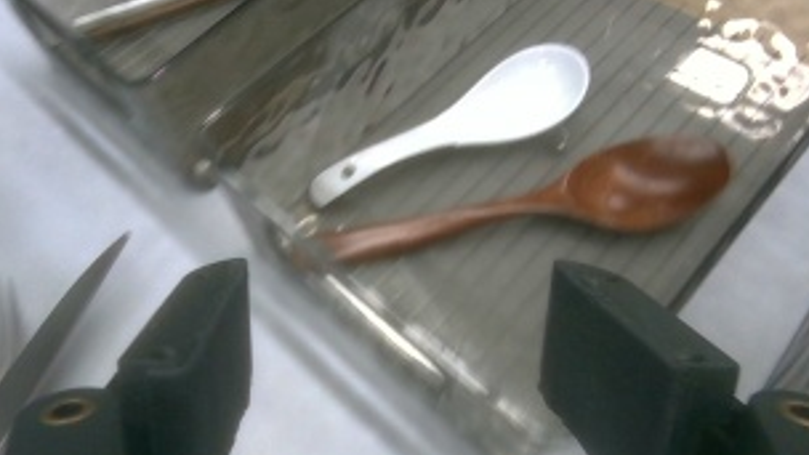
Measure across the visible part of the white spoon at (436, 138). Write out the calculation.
True size: about 13.5 cm
Endpoints: (312, 201), (586, 64)
Apparent size = sqrt((586 - 312)^2 + (201 - 64)^2) = 306 px
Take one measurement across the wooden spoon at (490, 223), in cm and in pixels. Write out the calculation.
True size: about 15.7 cm
Endpoints: (346, 260), (728, 164)
Apparent size = sqrt((728 - 346)^2 + (260 - 164)^2) = 394 px
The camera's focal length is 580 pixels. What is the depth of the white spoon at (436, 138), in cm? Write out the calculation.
Depth = focal length * true size / apparent size = 580 * 13.5 / 306 = 25.6 cm
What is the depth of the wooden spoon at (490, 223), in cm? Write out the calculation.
Depth = focal length * true size / apparent size = 580 * 15.7 / 394 = 23.1 cm
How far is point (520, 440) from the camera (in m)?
0.172
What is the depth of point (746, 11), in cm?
28.0
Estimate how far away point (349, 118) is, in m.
0.286
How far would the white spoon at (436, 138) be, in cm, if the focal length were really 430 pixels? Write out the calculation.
Depth = focal length * true size / apparent size = 430 * 13.5 / 306 = 19.0 cm
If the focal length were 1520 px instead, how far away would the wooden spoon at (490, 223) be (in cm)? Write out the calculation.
Depth = focal length * true size / apparent size = 1520 * 15.7 / 394 = 60.6 cm
